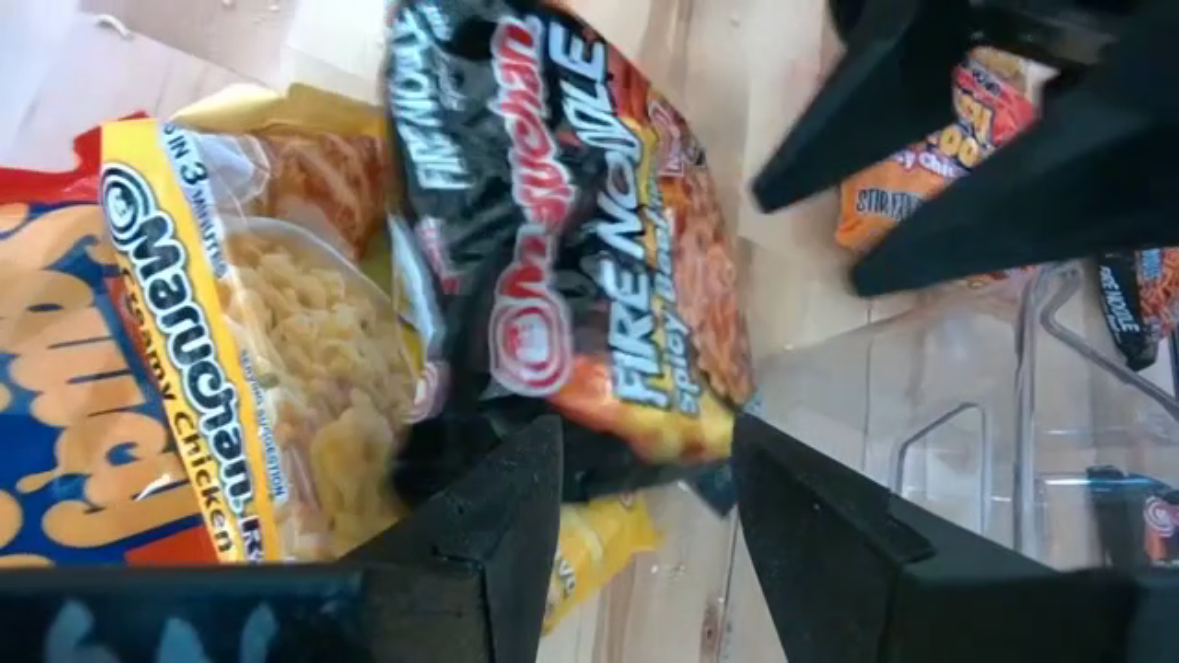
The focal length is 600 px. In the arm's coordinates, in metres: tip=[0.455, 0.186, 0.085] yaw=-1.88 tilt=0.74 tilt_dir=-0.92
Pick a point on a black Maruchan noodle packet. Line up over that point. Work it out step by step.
Black Maruchan noodle packet: at (562, 212)
Going straight down, the gripper lands at: (587, 448)
Error right in the picture ~ -0.009 m
Error up in the picture ~ 0.052 m
Picture right, in the arm's axes = (cos(yaw), sin(yaw)) = (cos(-1.88), sin(-1.88)) = (-0.304, -0.953)
Picture up, in the arm's axes = (-sin(yaw), cos(yaw)) = (0.953, -0.304)
Move = error right * picture right + error up * picture up = -0.009 * (-0.304, -0.953) + 0.052 * (0.953, -0.304) = (0.052, -0.007) m
Goal = tip + move = (0.455, 0.186) + (0.052, -0.007) = (0.507, 0.179) m
Length of the move = sqrt(0.052**2 + (-0.007)**2) = 0.052 m
Lined up before the move (within 0.02 m)? 0.052 >= 0.02, so no
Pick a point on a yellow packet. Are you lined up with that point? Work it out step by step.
Yellow packet: at (244, 190)
Going straight down, the gripper lands at: (587, 448)
Error right in the picture ~ -0.072 m
Error up in the picture ~ 0.045 m
Picture right, in the arm's axes = (cos(yaw), sin(yaw)) = (cos(-1.88), sin(-1.88)) = (-0.304, -0.953)
Picture up, in the arm's axes = (-sin(yaw), cos(yaw)) = (0.953, -0.304)
Move = error right * picture right + error up * picture up = -0.072 * (-0.304, -0.953) + 0.045 * (0.953, -0.304) = (0.065, 0.055) m
Goal = tip + move = (0.455, 0.186) + (0.065, 0.055) = (0.520, 0.241) m
Length of the move = sqrt(0.065**2 + 0.055**2) = 0.085 m
Lined up (within 0.02 m)? 0.085 >= 0.02, so no
